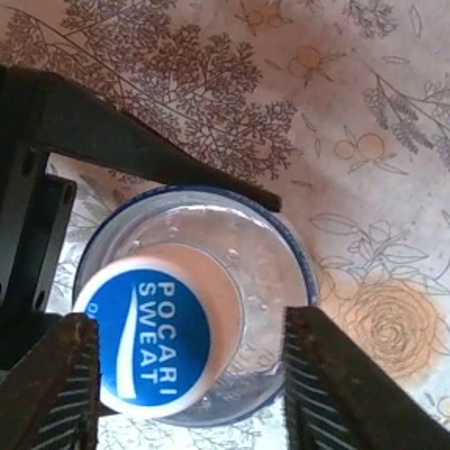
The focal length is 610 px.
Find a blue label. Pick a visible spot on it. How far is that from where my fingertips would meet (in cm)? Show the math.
Where the fingertips would meet: at (191, 340), depth: about 9.6 cm
Blue label: at (150, 317), depth: about 10.8 cm
Ahead = object depth - fingertip depth = 10.8 - 9.6 = 1.2 cm
Right of the fingertips: about -0.7 cm
Down from the fingertips: about 0.0 cm
Distance = sqrt(ahead^2 + right^2 + down^2) = sqrt(1.2^2 + (-0.7)^2 + 0.0^2) = 1.4 cm
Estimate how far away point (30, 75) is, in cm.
16.7
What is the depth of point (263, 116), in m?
0.272
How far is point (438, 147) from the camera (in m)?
0.254
